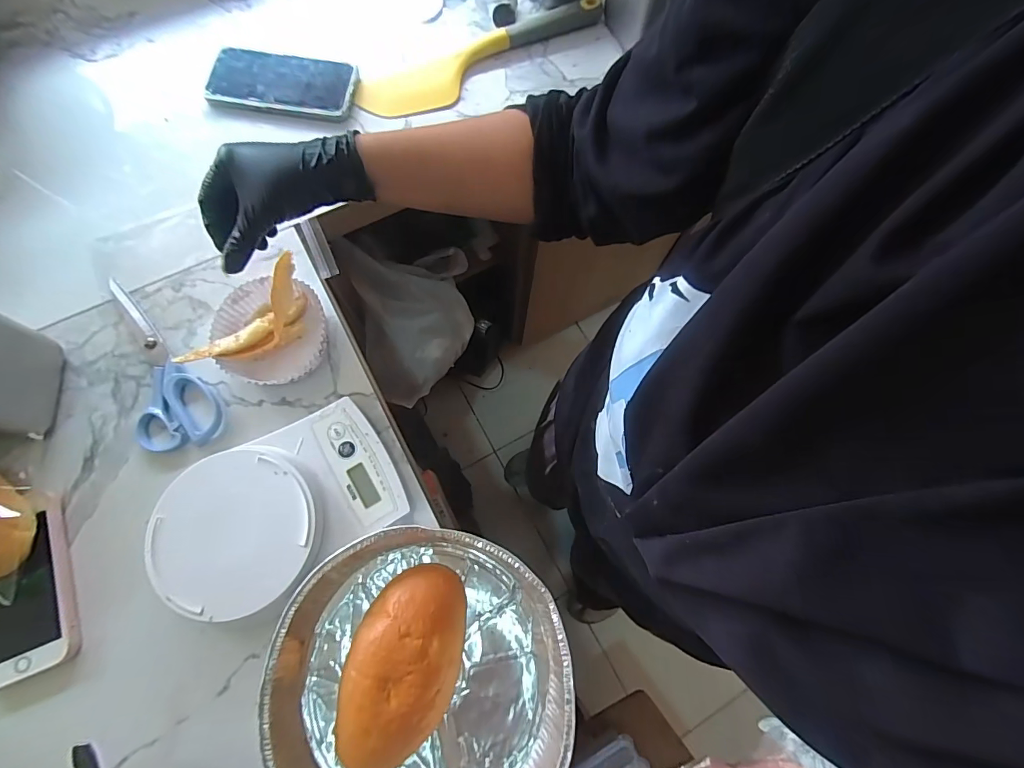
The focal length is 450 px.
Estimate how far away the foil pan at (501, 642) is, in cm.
33.7
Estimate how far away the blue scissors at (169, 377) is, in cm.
41.7
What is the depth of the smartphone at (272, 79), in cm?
51.2
